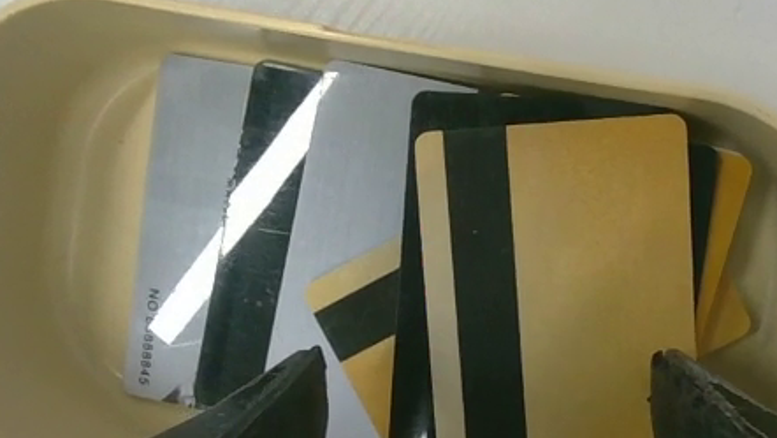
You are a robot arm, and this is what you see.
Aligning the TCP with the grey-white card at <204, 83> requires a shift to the left.
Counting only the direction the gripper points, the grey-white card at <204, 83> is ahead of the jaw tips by 67 mm.
